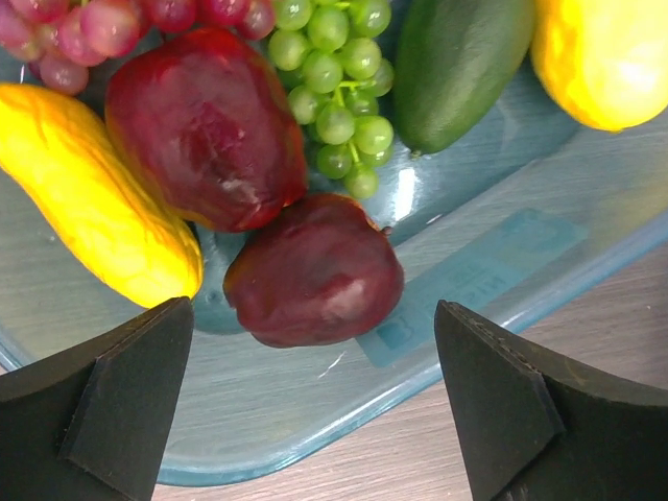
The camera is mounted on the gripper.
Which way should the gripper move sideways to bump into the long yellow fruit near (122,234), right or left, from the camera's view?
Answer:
Left
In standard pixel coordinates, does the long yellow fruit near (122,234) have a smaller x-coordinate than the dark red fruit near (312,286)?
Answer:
Yes
